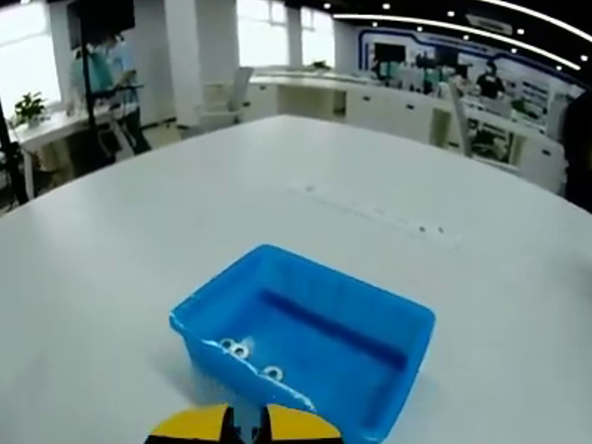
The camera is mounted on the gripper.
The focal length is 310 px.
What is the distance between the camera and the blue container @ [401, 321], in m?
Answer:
Approximately 0.232 metres
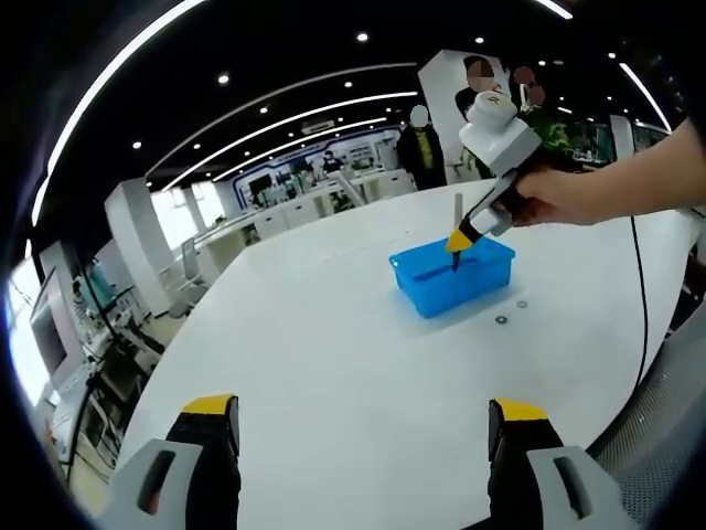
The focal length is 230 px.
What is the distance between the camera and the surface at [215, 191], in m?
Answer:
Approximately 5.118 metres
